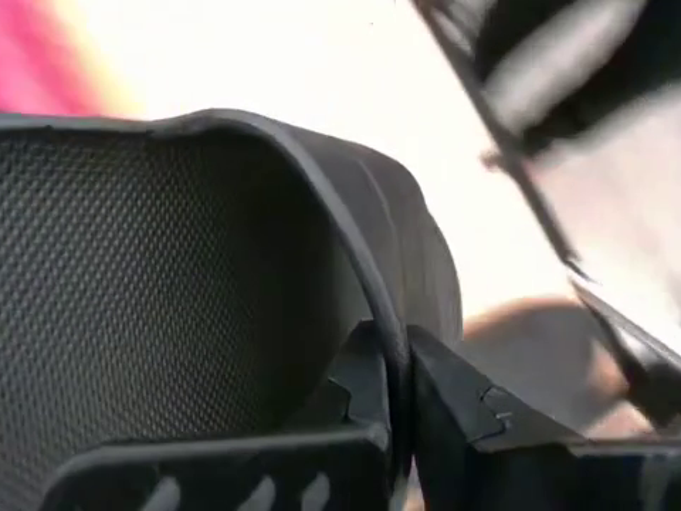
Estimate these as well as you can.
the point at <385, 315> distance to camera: 87mm.
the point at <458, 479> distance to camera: 64mm.
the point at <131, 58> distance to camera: 400mm.
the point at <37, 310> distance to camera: 121mm.
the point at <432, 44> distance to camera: 433mm.
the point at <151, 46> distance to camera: 403mm.
